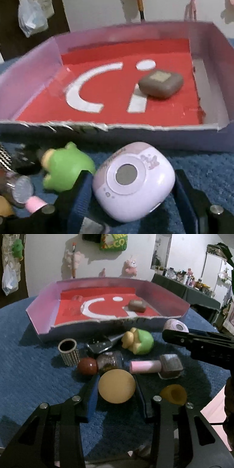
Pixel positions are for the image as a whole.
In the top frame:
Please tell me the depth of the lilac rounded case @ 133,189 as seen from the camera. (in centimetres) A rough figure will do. 10 centimetres.
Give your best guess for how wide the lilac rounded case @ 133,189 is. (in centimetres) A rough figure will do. 5 centimetres.
